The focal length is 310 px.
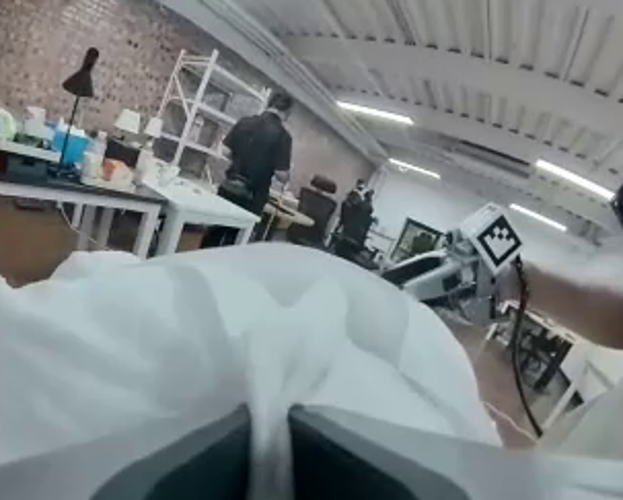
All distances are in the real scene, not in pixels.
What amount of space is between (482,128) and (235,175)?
3828 millimetres

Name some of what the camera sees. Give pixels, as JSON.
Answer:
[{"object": "pillowcase", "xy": [214, 322]}]

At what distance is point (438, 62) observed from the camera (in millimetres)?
2996

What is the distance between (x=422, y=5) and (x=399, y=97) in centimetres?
235.7

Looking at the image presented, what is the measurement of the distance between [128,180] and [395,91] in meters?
4.50

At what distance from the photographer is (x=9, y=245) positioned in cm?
146.7

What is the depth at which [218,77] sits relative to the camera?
307.1 centimetres

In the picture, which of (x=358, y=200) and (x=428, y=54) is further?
(x=358, y=200)

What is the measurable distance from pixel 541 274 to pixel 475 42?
3.23 metres

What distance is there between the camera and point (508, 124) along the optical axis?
151.64 inches

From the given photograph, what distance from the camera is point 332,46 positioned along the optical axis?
3.57m

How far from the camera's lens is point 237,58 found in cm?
359.2

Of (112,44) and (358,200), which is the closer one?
(112,44)

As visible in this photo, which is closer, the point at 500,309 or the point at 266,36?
the point at 500,309

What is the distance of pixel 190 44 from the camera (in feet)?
9.80

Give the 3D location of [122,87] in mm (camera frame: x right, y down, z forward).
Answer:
(-1892, -1710, 2604)

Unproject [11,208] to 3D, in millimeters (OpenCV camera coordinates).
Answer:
(-2520, -368, 1887)

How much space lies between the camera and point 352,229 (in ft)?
14.14
